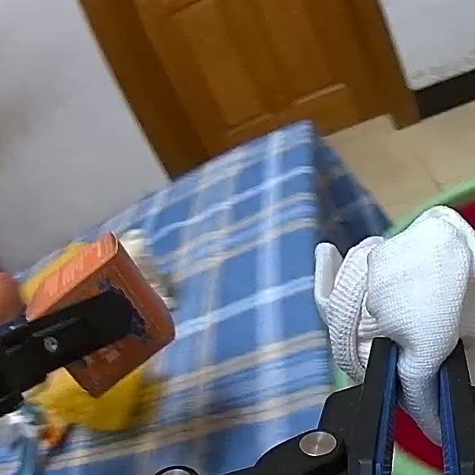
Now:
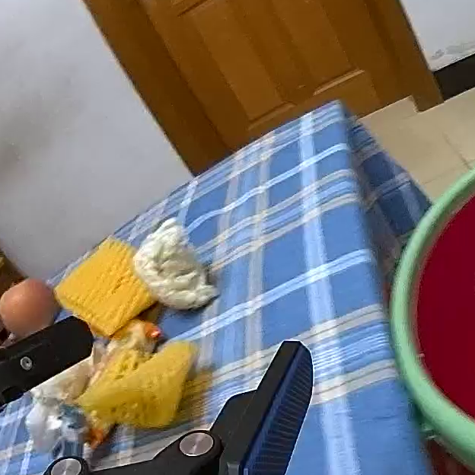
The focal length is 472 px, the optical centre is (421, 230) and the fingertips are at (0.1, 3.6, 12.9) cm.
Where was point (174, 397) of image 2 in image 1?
[128, 403]
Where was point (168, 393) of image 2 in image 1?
[122, 398]
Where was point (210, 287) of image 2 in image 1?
[170, 298]
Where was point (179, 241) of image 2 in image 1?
[144, 250]
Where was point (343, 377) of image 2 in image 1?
[284, 398]
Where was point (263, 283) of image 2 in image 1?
[218, 299]
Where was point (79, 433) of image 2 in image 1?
[37, 430]
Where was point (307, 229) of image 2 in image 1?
[265, 250]
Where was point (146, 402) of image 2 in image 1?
[101, 405]
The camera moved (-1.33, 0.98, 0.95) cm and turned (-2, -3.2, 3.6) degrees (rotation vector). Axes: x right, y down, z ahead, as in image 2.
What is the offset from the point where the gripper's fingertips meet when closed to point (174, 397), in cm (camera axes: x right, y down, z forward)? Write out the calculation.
Match in image 1: (128, 403)
Lens distortion: too large to triangulate
Depth ~ 21.2 cm
Right of the camera ~ -13.0 cm
Down from the camera ~ 8.8 cm
Offset = (right, down, depth) - fingertips = (-13.0, 8.8, 21.2) - (0.1, 3.6, 12.9) = (-13.1, 5.2, 8.3) cm
Is that point where the fingertips would close? no
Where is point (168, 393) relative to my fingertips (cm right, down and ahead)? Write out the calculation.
Match in image 1: (122, 398)
Lens distortion: too large to triangulate
Depth ~ 21.0 cm
Right of the camera ~ -13.2 cm
Down from the camera ~ 8.5 cm
Offset = (right, down, depth) - fingertips = (-13.2, 8.5, 21.0) - (0.1, 3.6, 12.9) = (-13.3, 4.9, 8.1) cm
Is that point where the fingertips would close? no
